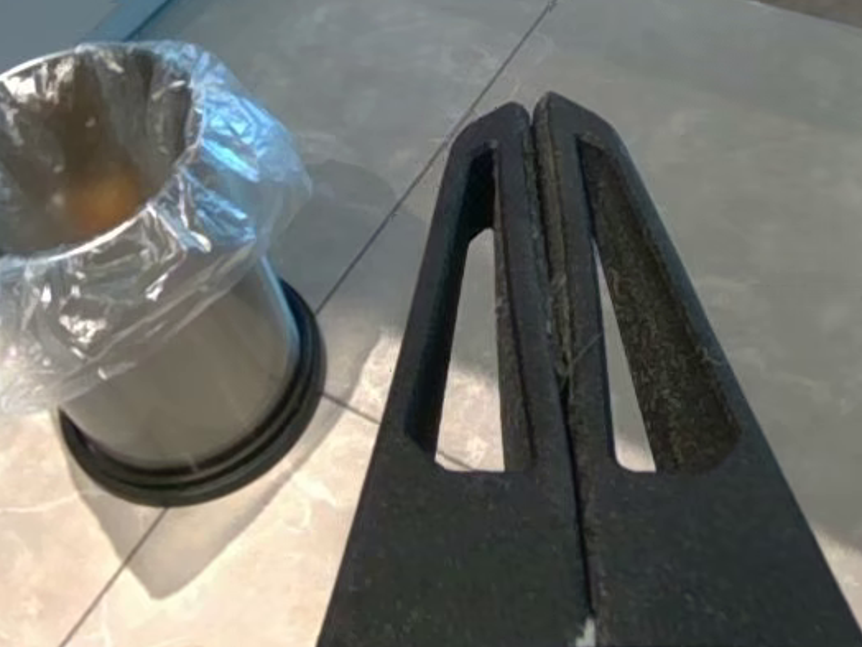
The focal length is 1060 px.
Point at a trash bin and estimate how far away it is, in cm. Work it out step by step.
Position in the image: (104, 193)
Edge pixels: (60, 53), (196, 498)
Apparent size = sqrt((196 - 60)**2 + (498 - 53)**2) = 465 px
Real size ~ 34.9 cm
Distance from the camera = focal length * real size / apparent size = 1060 * 34.9 / 465 = 79.6 cm
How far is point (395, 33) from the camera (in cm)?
112.4
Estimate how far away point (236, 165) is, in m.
0.672
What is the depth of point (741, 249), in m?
0.901
